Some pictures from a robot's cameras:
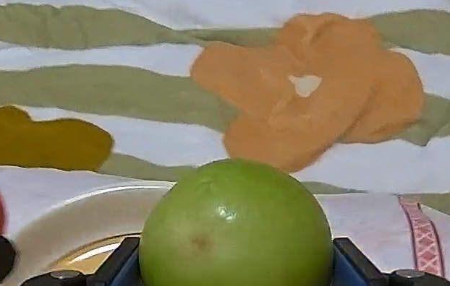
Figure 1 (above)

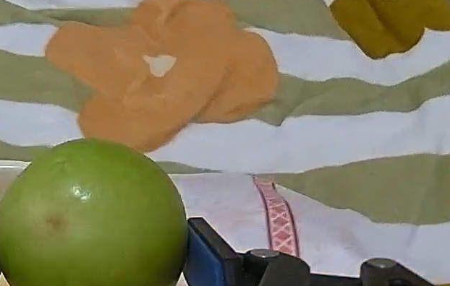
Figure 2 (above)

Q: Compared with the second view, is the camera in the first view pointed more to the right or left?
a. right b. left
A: b.
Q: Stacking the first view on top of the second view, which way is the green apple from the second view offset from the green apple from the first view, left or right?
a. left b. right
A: a.
